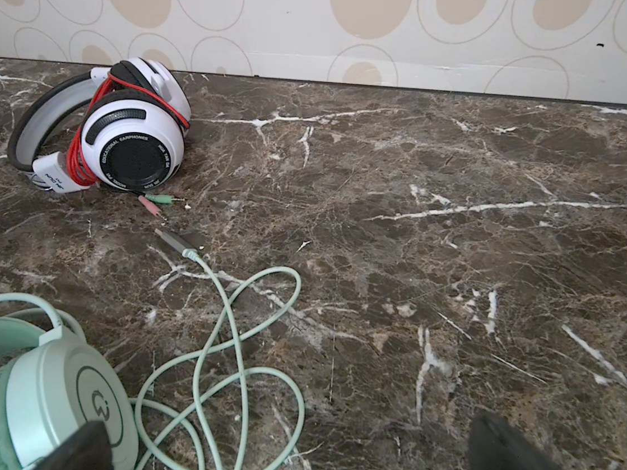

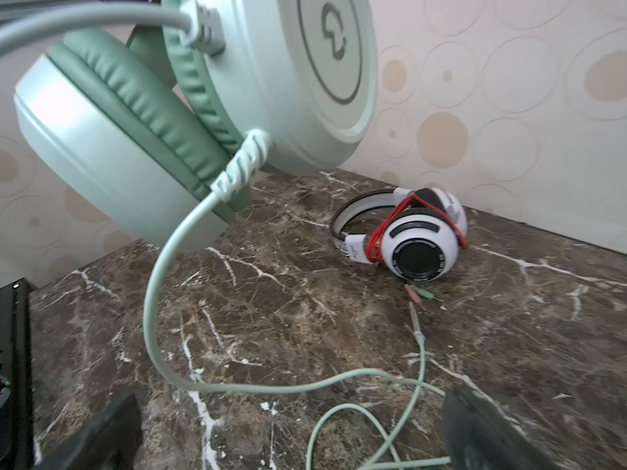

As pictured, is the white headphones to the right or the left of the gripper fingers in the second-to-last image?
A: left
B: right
A: left
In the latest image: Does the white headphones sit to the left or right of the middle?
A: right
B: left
A: right
